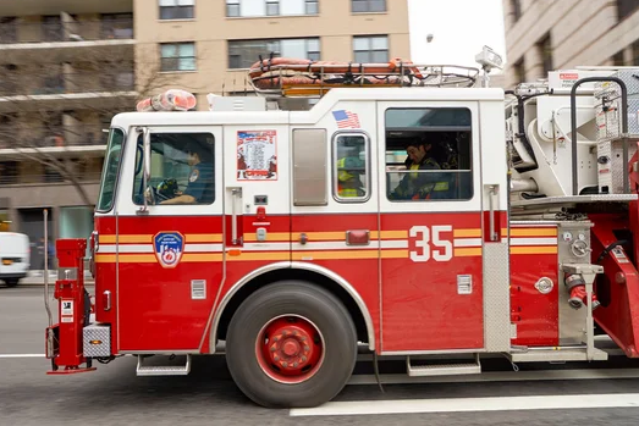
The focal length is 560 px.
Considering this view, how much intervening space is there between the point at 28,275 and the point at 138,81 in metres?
8.76

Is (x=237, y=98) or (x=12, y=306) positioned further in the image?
(x=12, y=306)

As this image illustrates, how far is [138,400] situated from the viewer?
5462 mm

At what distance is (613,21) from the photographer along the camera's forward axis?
67.4ft

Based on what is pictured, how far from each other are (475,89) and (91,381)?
199 inches

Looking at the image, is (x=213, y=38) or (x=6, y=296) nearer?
(x=6, y=296)

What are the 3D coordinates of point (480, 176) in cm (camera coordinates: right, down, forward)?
(149, -34, 513)

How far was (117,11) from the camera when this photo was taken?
109 ft

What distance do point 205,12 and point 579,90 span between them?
2683 cm

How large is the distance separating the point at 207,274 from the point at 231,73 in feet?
85.0

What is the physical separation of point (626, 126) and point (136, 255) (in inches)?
190

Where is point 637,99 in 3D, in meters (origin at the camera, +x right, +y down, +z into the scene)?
(3.17, -1.13, 5.52)

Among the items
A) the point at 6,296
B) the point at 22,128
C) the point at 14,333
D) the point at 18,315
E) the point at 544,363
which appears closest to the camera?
the point at 544,363

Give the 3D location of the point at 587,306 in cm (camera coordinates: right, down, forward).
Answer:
(251, 88, 517)

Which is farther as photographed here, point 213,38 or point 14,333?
point 213,38

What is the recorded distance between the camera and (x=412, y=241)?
5.10 m

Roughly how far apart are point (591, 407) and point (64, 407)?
4.91m

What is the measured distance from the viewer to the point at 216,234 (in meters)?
5.07

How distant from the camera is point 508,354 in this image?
5188 millimetres

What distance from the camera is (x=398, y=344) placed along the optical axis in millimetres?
5068

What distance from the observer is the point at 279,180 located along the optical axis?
16.8 ft

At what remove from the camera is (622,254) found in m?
5.45

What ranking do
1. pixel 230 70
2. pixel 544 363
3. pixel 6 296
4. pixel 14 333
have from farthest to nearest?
pixel 230 70
pixel 6 296
pixel 14 333
pixel 544 363
